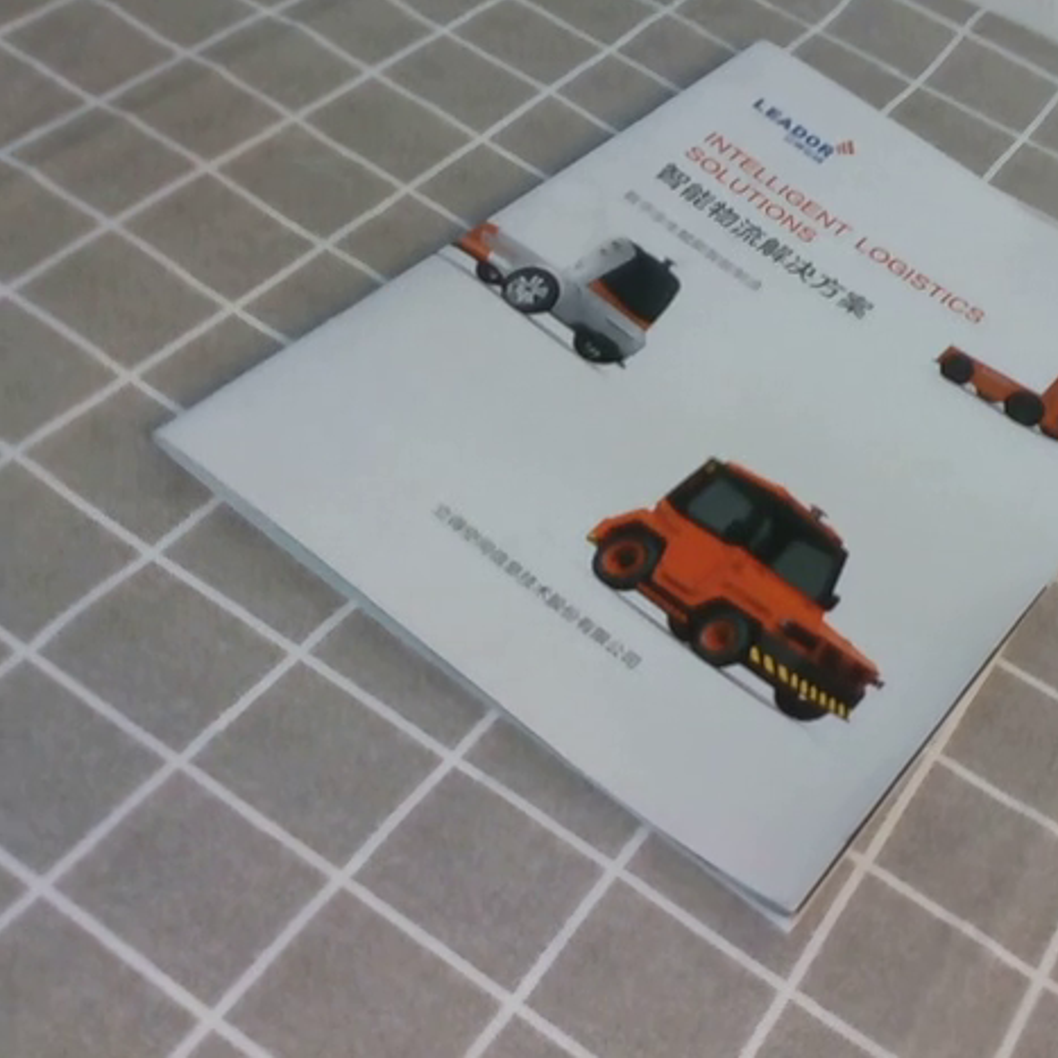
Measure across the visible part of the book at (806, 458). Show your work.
True size ~ 21.5 cm
Edges: (491, 216), (1016, 620)
Size in pixels = sqrt((1016 - 491)**2 + (620 - 216)**2) = 662 px
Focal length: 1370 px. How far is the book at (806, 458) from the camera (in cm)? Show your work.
Distance from the camera = focal length * true size / size in pixels = 1370 * 21.5 / 662 = 44.5 cm
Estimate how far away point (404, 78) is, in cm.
50.0
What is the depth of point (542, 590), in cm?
37.6
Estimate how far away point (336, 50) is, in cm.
50.2
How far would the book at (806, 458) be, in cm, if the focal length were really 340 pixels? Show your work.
Distance from the camera = focal length * true size / size in pixels = 340 * 21.5 / 662 = 11.0 cm
